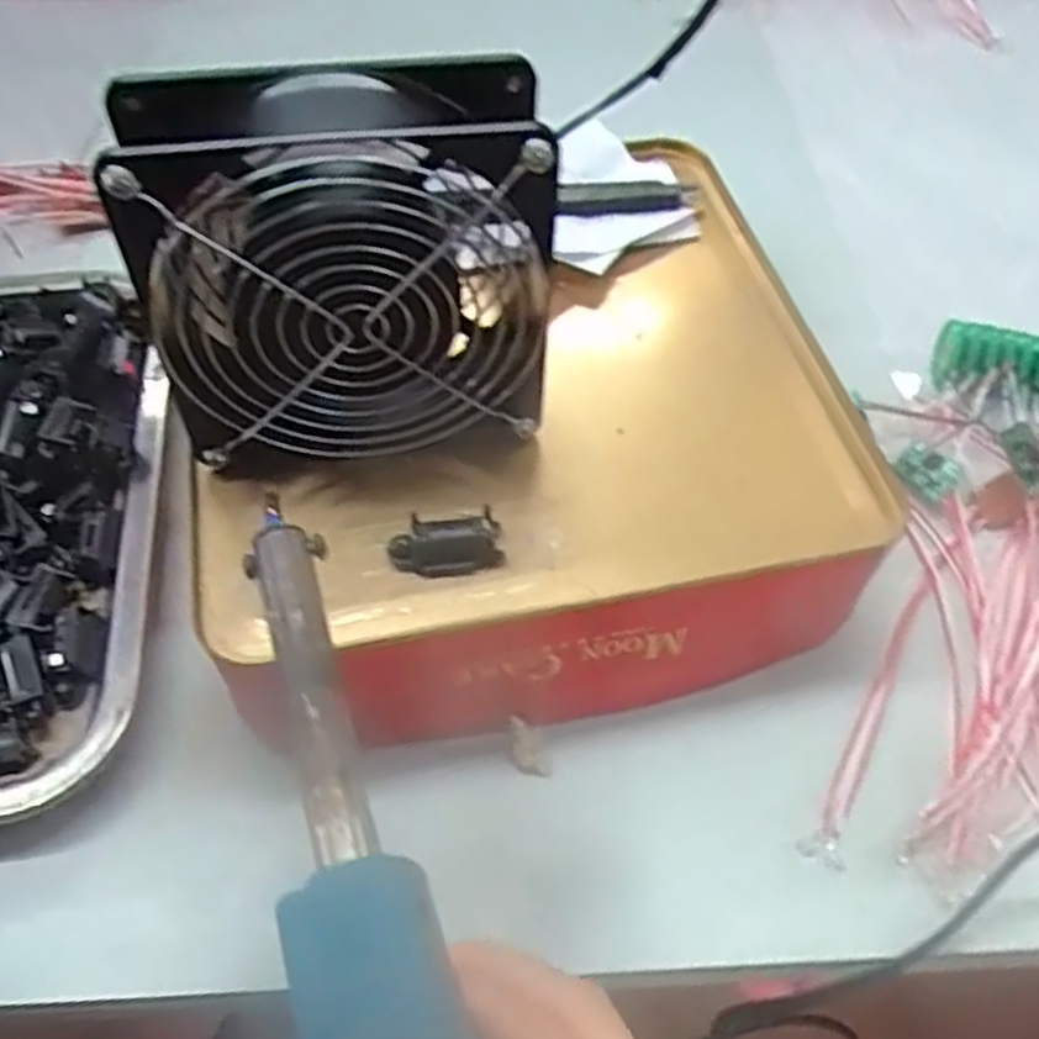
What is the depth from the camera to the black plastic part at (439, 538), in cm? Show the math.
Edge pixels: (386, 551), (500, 537)
Real size across the view ~ 3.7 cm
Apparent size = sqrt((500 - 386)**2 + (551 - 537)**2) = 115 px
Focal length ~ 940 px
Distance from the camera = focal length * real size / apparent size = 940 * 3.7 / 115 = 30.2 cm
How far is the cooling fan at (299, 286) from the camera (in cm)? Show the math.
Edge pixels: (97, 188), (558, 188)
Real size across the view ~ 14.3 cm
Apparent size = 558 - 97 = 461 px
Distance from the camera = focal length * real size / apparent size = 940 * 14.3 / 461 = 29.2 cm
